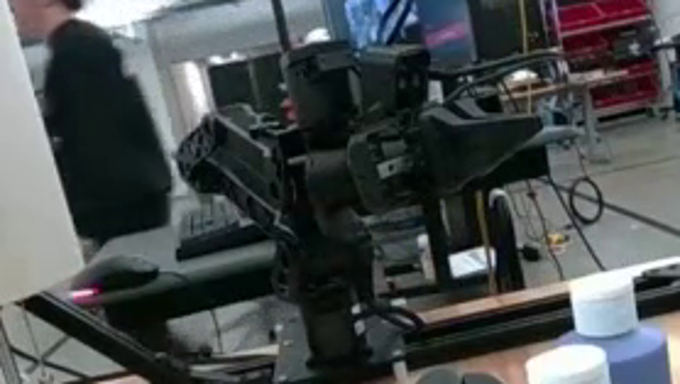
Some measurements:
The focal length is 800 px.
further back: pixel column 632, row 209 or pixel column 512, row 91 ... pixel column 632, row 209
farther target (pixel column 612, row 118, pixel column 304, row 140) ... pixel column 612, row 118
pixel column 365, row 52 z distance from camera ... 66 cm
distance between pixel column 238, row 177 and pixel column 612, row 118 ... 522 cm
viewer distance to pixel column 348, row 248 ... 73 cm
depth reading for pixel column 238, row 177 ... 83 cm
